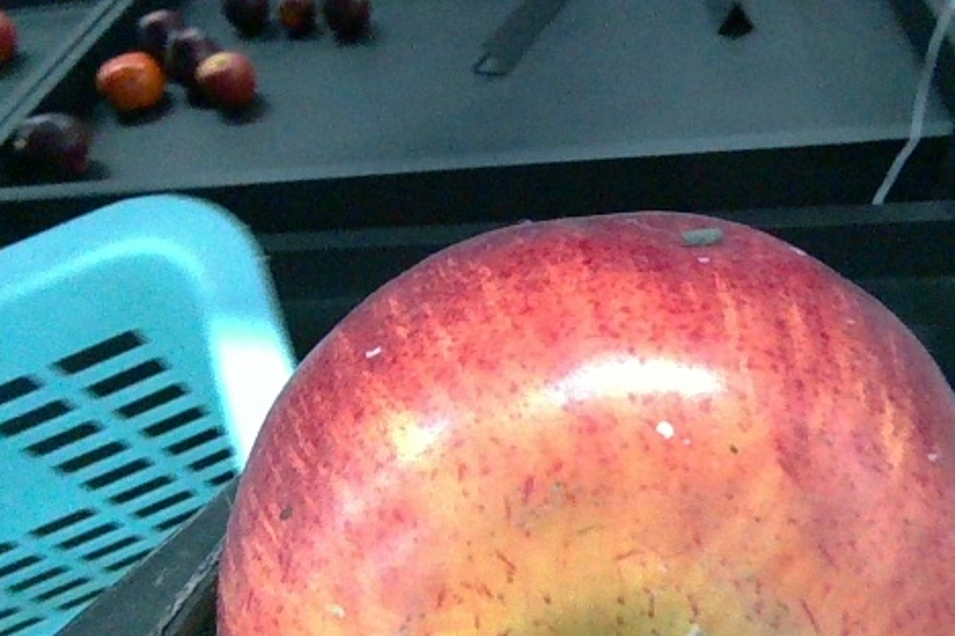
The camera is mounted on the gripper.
Q: I need to center on the mint basket located at (66, 401). Shift left or right? Tell me briefly.
A: Left for the mint basket located at (66, 401).
Q: If we only count the gripper's forward direction, how far is the mint basket located at (66, 401) from the fingertips? Tell me briefly.
A: Still 0.12 m.
Q: Distance between end-effector fingertips and the red apple located at (628, 522)? Tell me briefly.
A: Close to 0.05 m.
